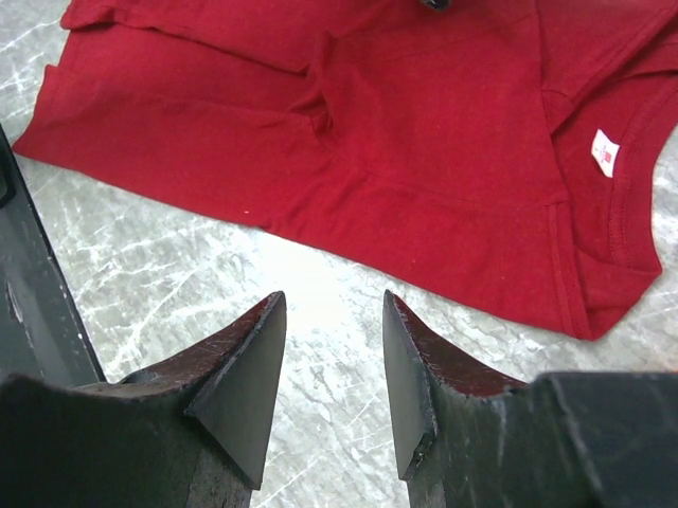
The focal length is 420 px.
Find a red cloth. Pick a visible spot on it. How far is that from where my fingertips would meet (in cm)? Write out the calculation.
Where the fingertips would meet: at (332, 303), depth ≈ 14.9 cm
Red cloth: at (404, 138), depth ≈ 34.6 cm
Ahead = object depth − fingertip depth = 34.6 − 14.9 = 19.7 cm
Right of the fingertips ≈ 5.2 cm
Down from the fingertips ≈ -11.3 cm
Straight-line distance = √(ahead² + right² + down²) = √(19.7² + 5.2² + (-11.3)²) = 23.3 cm
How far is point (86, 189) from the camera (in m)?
0.468
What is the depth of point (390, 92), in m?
0.356
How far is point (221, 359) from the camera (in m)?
0.087
